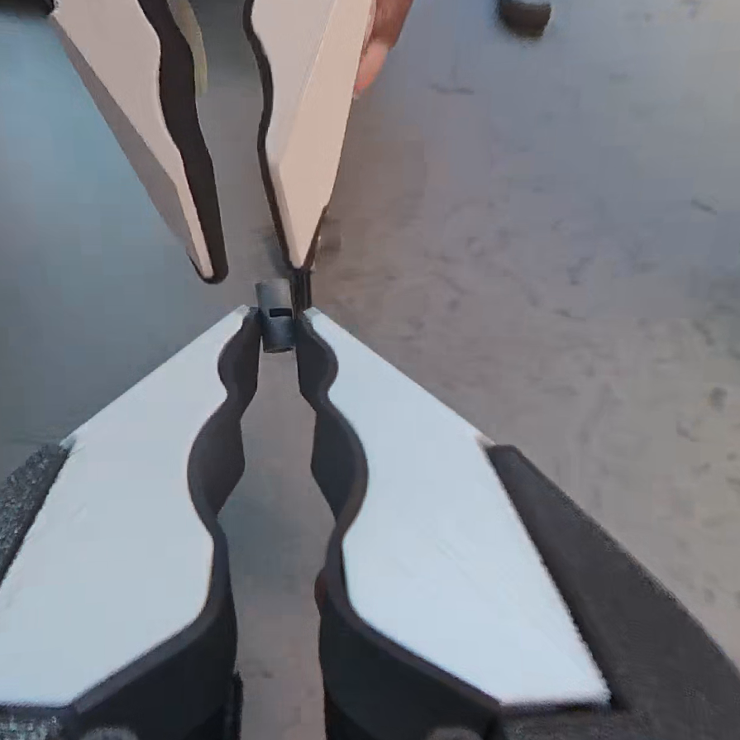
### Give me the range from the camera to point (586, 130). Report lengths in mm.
approximately 210 millimetres

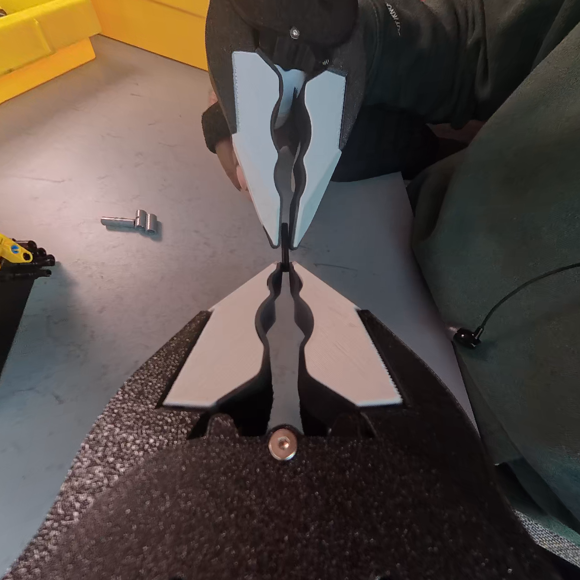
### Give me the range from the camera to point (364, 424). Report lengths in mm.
approximately 60 millimetres

